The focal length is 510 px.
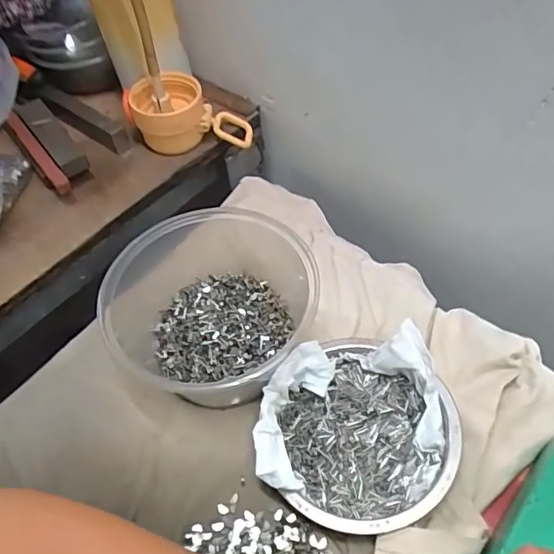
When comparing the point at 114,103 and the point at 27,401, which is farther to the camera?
the point at 114,103

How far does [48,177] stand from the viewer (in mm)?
438

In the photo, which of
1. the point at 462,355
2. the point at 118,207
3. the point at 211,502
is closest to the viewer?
the point at 211,502

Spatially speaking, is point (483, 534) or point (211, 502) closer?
point (483, 534)

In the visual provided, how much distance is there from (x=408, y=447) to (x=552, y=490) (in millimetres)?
84

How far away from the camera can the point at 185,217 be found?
37.2 centimetres

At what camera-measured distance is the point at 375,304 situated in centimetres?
40.0

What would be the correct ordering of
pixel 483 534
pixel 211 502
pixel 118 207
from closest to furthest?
pixel 483 534
pixel 211 502
pixel 118 207

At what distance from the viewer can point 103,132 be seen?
1.553 feet

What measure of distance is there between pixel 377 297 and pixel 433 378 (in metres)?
0.09

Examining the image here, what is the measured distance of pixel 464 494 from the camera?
30.8 cm

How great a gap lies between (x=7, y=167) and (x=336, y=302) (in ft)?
1.02

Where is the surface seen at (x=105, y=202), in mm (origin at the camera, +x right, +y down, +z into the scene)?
(-150, -65, 449)

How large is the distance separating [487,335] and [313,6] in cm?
25.7

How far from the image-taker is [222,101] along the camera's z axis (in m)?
0.52

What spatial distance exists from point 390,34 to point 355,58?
0.113ft

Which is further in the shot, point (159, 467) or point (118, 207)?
point (118, 207)

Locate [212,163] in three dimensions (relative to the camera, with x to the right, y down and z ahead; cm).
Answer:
(-6.3, -11.1, 49.8)

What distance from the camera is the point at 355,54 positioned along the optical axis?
0.42m

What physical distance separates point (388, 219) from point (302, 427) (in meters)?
0.36

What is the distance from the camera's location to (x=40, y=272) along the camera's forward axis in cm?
40.2

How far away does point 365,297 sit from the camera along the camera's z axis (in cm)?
40.7

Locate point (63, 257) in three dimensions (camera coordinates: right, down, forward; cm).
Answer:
(-17.1, -1.6, 40.8)
